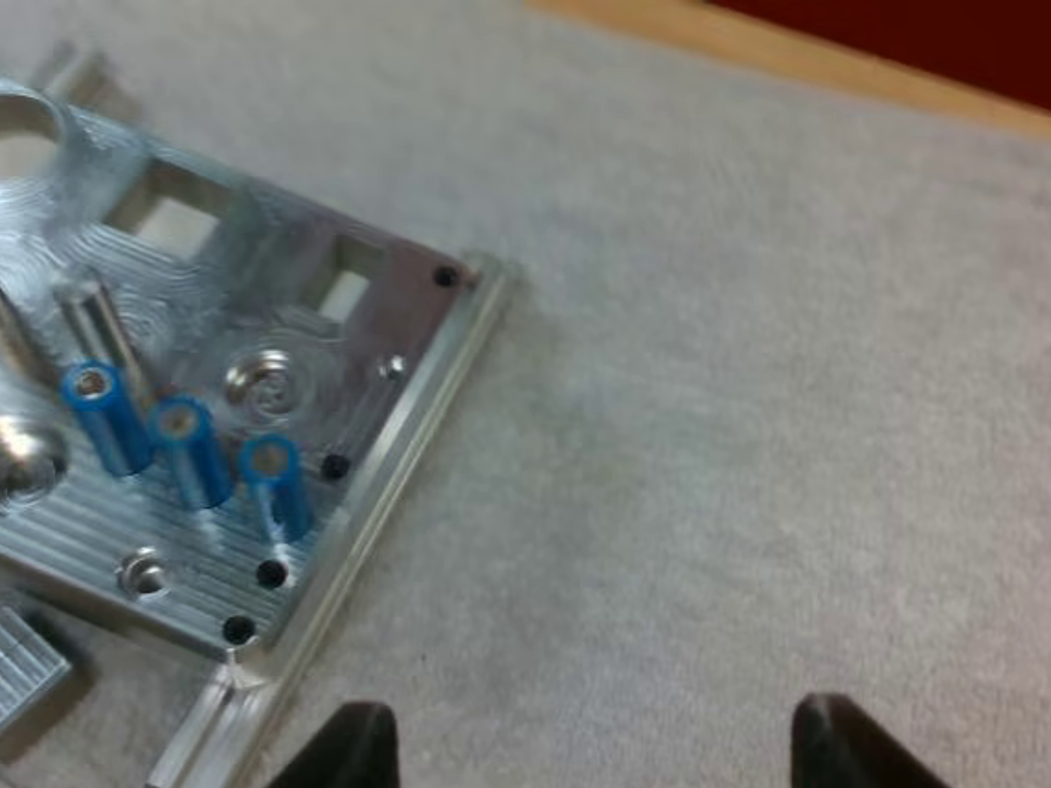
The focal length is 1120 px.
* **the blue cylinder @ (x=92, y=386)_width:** 1.7 cm.
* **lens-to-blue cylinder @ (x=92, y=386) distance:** 36.5 cm.
